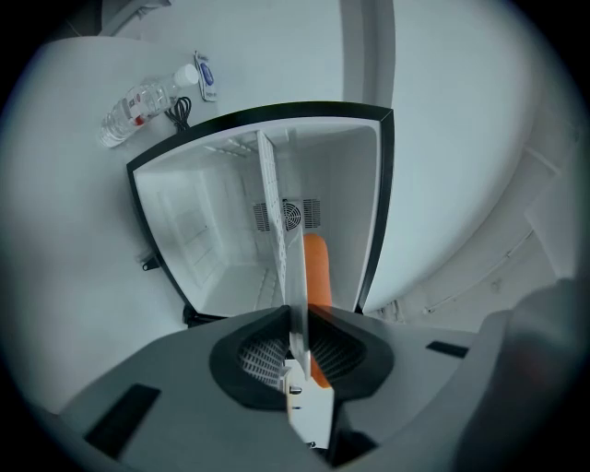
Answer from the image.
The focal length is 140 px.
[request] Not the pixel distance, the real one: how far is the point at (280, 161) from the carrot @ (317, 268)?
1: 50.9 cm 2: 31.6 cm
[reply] 2
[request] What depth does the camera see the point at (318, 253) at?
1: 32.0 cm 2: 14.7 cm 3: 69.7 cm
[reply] 2
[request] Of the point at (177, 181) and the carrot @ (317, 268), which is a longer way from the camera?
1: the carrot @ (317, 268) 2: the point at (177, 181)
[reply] 2
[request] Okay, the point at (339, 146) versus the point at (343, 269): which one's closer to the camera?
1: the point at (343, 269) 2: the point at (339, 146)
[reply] 2
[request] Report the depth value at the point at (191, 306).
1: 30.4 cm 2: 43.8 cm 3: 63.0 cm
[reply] 1
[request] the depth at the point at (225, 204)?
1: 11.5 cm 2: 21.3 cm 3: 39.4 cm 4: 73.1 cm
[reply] 3
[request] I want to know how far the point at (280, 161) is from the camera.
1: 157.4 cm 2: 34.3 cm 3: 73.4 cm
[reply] 2
